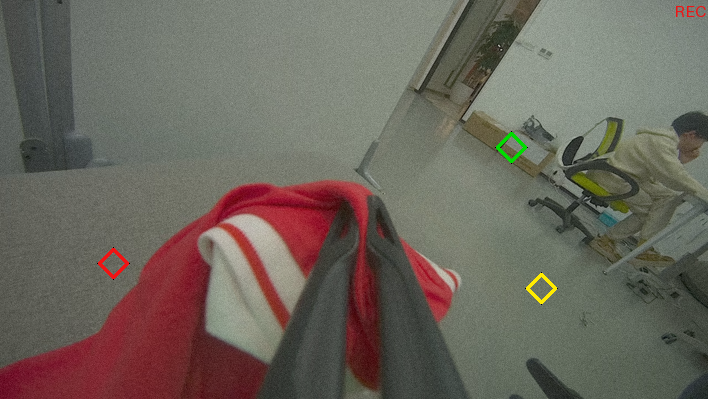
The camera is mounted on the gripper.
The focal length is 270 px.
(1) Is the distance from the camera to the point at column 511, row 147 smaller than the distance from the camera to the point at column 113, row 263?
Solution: no
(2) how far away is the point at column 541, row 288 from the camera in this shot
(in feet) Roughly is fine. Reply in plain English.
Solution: The camera is 4 ft from the point at column 541, row 288.
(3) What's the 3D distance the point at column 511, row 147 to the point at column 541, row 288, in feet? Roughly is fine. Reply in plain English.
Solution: Looks like 7 ft.
